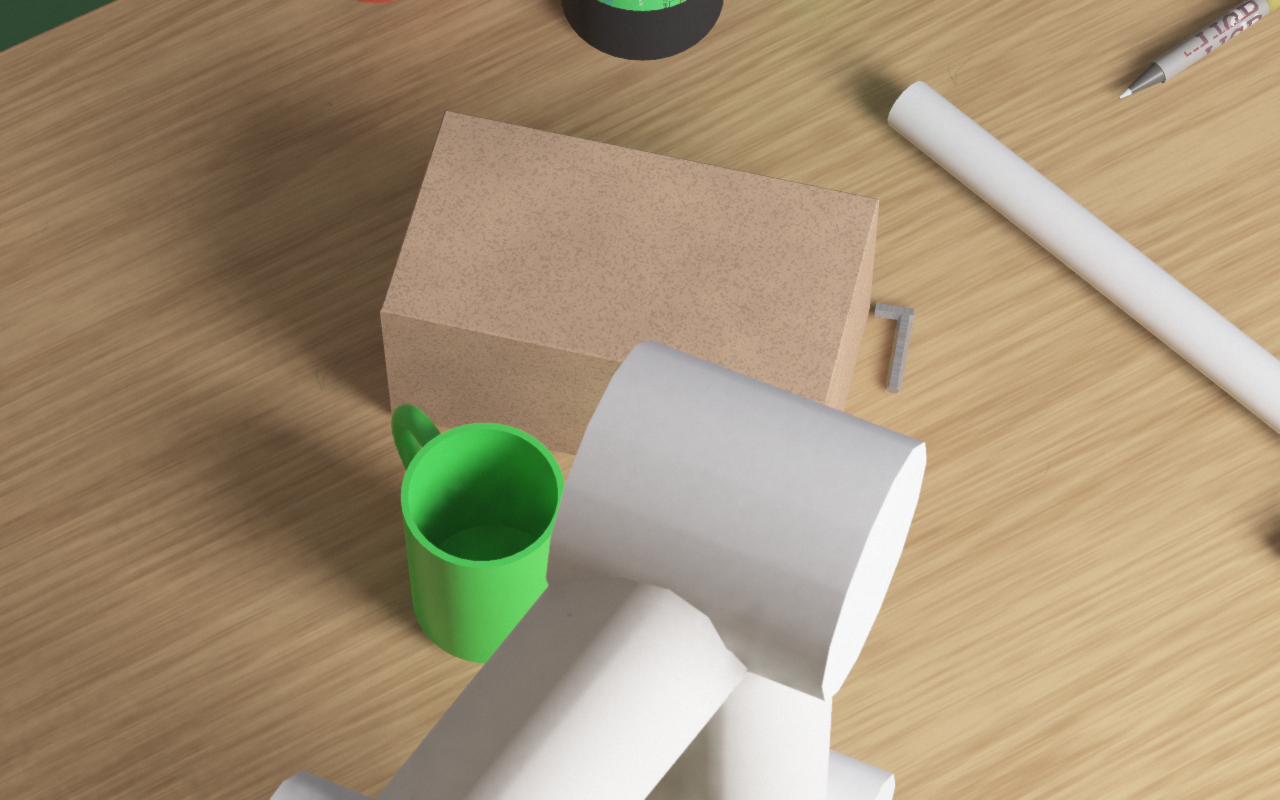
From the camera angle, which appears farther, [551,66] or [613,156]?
[551,66]

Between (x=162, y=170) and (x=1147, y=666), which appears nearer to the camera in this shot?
(x=1147, y=666)

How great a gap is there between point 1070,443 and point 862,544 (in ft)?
1.934

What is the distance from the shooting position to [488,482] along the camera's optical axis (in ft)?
5.680

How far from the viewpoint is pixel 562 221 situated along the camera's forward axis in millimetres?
1738

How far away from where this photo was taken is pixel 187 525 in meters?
1.770

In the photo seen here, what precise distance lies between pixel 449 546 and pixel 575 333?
0.382ft

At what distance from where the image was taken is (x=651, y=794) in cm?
142.8

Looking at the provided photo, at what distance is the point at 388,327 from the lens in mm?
1728

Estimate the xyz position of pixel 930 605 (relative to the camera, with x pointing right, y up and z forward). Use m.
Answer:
(0.124, -0.087, 1.750)

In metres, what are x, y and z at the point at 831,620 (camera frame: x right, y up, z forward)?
(0.057, -0.065, 1.216)

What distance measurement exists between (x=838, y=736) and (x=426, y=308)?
0.248m

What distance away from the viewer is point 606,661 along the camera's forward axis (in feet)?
4.043

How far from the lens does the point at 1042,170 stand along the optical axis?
1857 millimetres

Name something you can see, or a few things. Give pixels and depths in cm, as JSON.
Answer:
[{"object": "box", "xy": [611, 273], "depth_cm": 172.5}, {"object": "hex key", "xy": [898, 342], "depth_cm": 180.6}]

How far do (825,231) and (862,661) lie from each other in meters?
0.182

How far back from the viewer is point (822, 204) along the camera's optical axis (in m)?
1.741
